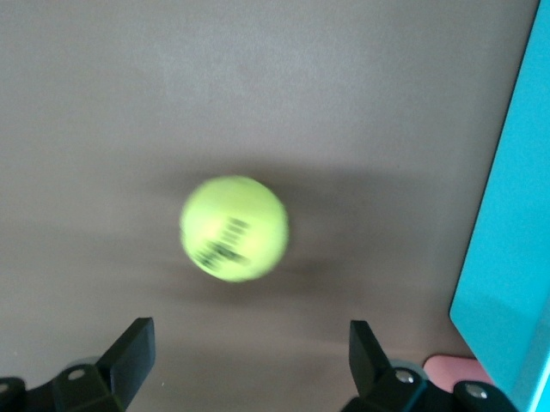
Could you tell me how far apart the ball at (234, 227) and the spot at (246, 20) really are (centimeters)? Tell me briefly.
Around 14.1 cm.
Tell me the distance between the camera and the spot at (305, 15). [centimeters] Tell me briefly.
Approximately 21.9 cm.
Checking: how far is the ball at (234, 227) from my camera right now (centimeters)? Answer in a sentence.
I'd estimate 18.2 cm.
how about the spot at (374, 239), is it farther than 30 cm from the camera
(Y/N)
N
